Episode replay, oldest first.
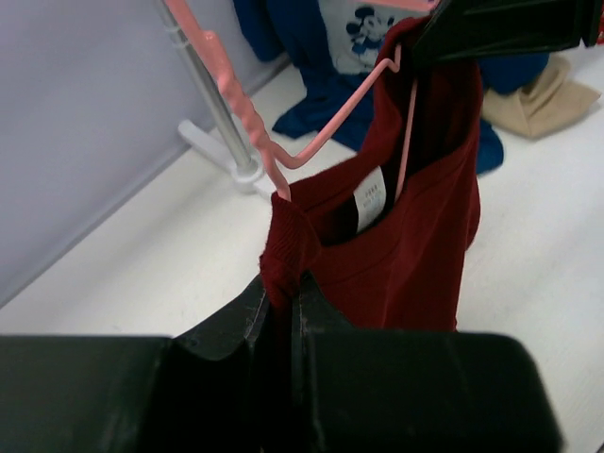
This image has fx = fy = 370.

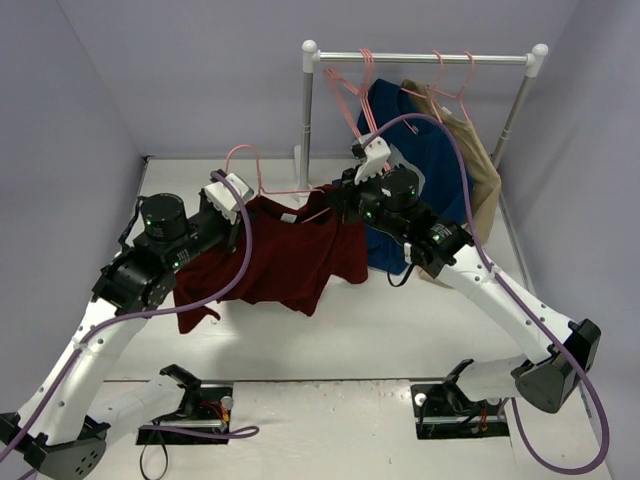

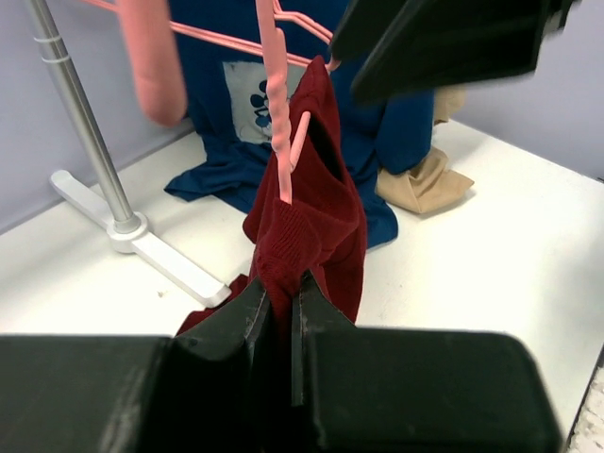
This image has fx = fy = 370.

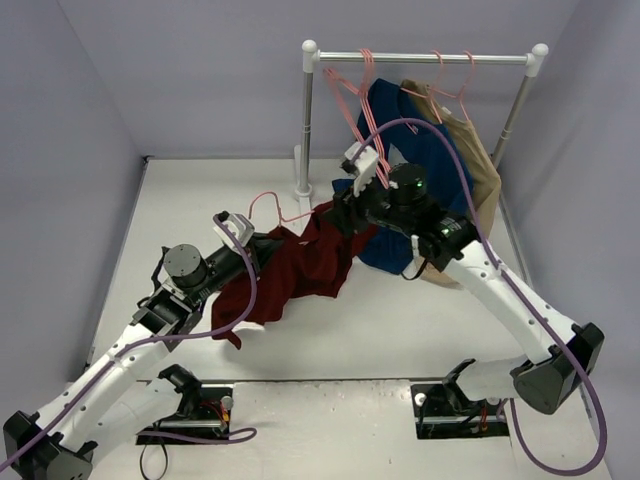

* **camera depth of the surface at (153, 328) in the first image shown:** 0.541 m
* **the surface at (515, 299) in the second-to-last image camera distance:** 0.467 m
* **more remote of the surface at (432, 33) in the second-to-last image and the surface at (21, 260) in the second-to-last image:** the surface at (21, 260) in the second-to-last image
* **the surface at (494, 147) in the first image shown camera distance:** 0.522 m
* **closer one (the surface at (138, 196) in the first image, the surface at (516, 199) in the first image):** the surface at (516, 199) in the first image
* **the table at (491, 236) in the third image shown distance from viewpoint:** 0.536 m
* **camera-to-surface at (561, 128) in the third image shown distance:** 0.656 m
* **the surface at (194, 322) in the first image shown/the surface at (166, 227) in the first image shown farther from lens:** the surface at (166, 227) in the first image shown
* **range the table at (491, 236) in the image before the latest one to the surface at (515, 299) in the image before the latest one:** 0.106 m
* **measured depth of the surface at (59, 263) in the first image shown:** 0.638 m
